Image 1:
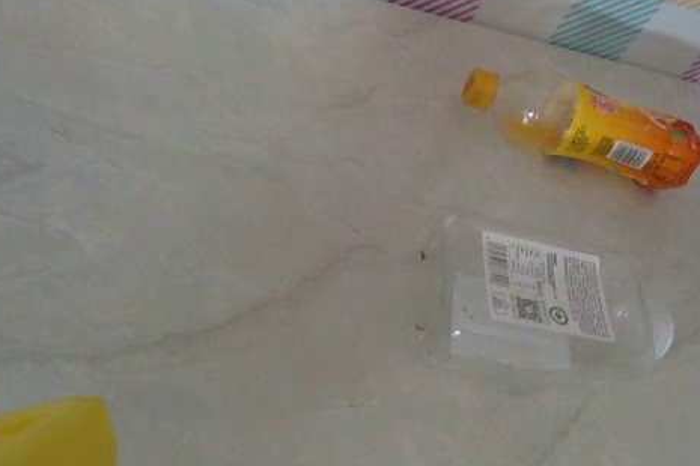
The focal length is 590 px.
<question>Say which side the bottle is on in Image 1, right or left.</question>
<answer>right</answer>
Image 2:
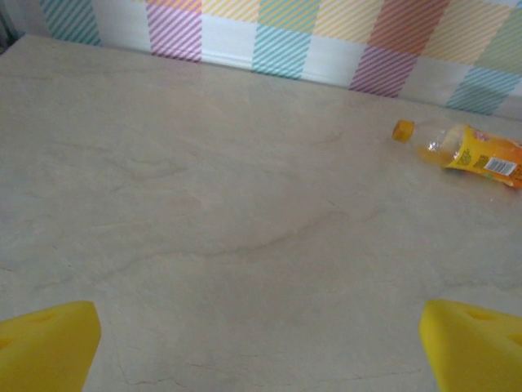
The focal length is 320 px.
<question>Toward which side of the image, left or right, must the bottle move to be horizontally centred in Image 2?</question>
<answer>left</answer>
